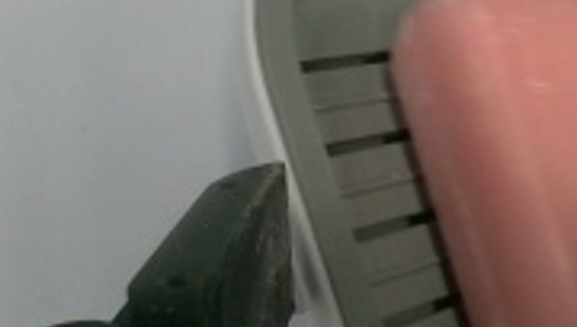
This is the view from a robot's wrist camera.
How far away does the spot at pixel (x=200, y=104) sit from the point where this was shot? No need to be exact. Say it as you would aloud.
seven inches
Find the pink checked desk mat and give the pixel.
not in view
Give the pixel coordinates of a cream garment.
cream garment not visible
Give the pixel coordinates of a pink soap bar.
(x=559, y=206)
